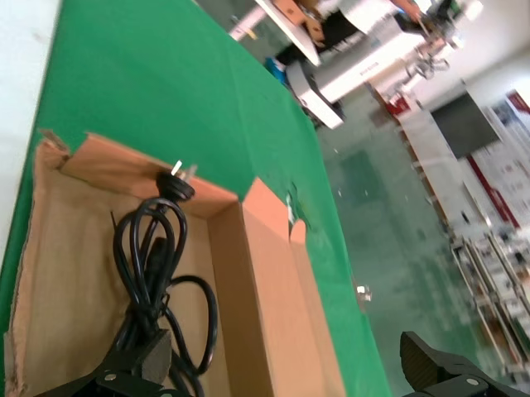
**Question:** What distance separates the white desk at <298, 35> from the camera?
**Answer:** Approximately 121.8 cm

